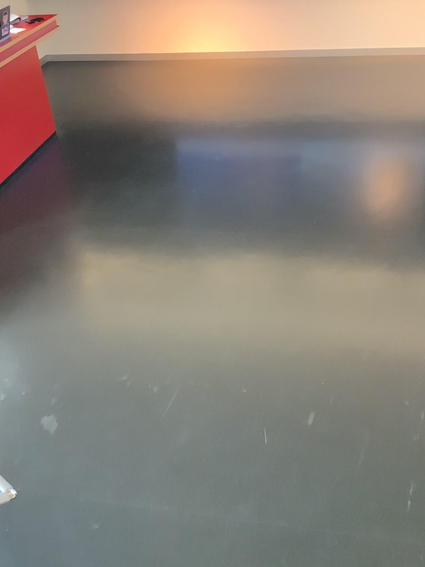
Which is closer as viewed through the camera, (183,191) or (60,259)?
(60,259)

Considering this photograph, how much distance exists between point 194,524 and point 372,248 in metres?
1.99

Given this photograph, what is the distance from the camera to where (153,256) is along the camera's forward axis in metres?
3.51

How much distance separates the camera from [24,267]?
3.50 meters

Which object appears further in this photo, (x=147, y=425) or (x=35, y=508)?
(x=147, y=425)

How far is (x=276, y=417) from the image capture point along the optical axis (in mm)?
2439

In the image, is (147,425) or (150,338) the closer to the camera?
(147,425)

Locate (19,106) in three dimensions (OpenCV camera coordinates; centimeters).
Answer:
(-150, -138, 450)

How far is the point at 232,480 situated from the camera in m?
2.21

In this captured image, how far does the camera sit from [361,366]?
8.70 ft

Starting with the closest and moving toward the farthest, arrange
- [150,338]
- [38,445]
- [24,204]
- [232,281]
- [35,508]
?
[35,508] → [38,445] → [150,338] → [232,281] → [24,204]

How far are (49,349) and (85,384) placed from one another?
34cm

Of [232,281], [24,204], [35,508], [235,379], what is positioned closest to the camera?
[35,508]

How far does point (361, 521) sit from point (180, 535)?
63 centimetres

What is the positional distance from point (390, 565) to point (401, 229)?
7.06ft

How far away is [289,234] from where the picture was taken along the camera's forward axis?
11.8 feet

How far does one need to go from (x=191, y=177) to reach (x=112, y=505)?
9.01ft

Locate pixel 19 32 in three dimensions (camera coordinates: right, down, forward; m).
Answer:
(-1.50, -1.95, 4.50)

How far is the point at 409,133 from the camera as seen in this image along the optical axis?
188 inches

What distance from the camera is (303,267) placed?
3.31 meters

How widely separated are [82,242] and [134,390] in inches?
54.5

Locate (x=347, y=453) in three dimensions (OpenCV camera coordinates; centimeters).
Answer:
(53, 66, 227)

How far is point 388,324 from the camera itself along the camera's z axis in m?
2.87
